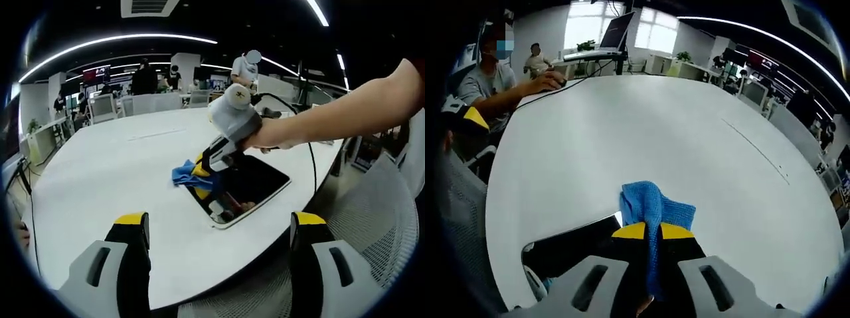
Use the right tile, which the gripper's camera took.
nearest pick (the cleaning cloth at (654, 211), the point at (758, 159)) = the cleaning cloth at (654, 211)
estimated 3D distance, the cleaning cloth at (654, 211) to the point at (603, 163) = 101 millimeters
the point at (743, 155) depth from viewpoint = 255 millimeters
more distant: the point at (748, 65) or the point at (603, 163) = the point at (748, 65)
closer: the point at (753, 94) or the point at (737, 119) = the point at (737, 119)
